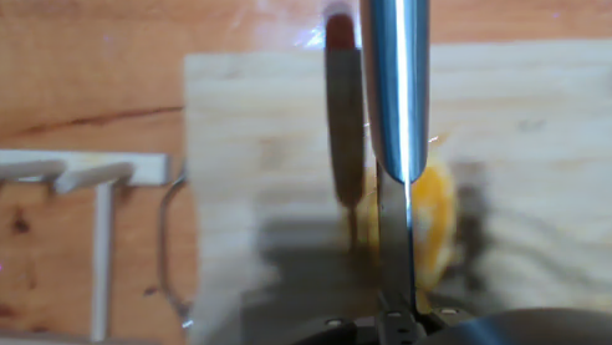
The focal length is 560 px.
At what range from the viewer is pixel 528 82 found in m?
0.354

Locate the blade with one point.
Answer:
(397, 247)

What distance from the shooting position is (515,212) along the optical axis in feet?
1.178

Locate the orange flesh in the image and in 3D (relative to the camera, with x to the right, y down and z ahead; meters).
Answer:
(434, 217), at (0.075, 0.026, 0.328)

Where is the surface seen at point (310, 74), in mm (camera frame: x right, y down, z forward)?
(3, -62, 354)

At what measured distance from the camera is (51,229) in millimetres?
374

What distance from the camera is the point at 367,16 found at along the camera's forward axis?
0.190 m

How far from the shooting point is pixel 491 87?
0.355m

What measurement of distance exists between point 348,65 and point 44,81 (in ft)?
0.653

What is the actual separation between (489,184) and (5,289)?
0.325 metres

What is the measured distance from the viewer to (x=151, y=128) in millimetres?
371

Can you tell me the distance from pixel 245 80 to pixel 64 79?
4.78 inches

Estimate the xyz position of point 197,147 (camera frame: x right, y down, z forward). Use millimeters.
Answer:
(-69, -16, 356)

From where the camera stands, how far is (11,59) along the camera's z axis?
369 millimetres

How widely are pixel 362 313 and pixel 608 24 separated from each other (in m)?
0.246

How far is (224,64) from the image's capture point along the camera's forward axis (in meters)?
0.353
